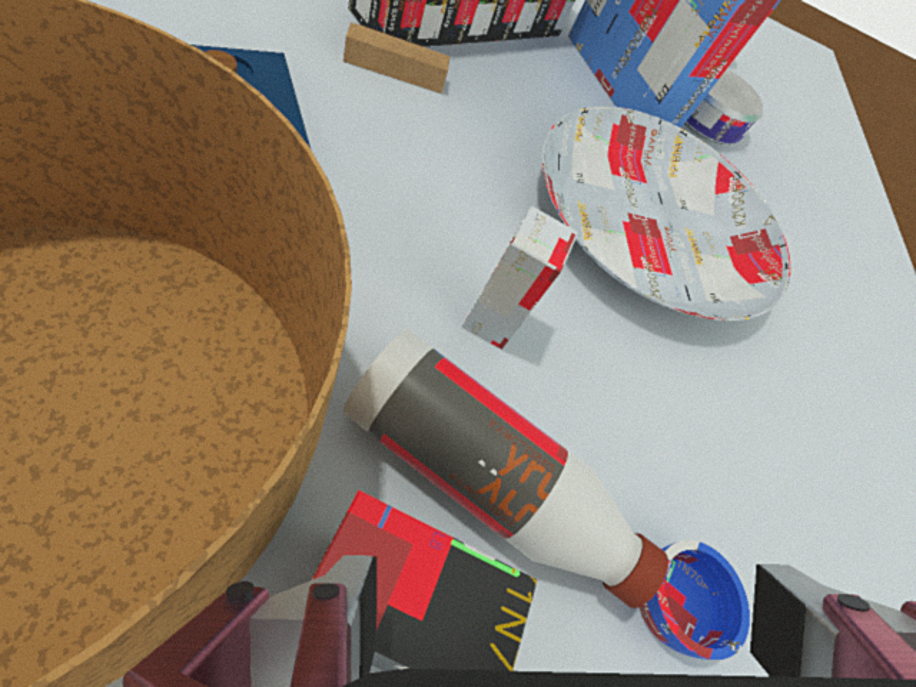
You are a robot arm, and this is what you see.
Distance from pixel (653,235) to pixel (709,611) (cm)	26 centimeters
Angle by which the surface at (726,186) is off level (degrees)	40°
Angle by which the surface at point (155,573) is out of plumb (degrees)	90°
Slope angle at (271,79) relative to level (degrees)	0°
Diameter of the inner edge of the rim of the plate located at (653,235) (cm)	21 centimeters
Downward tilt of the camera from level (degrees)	55°
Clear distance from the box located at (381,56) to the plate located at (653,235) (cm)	9 centimeters
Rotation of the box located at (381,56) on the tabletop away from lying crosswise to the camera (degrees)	4°
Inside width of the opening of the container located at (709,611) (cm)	4 centimeters
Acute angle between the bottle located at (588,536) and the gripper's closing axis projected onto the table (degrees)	32°
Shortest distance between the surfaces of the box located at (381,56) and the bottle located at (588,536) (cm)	25 centimeters
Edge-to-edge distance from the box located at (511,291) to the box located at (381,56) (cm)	20 centimeters
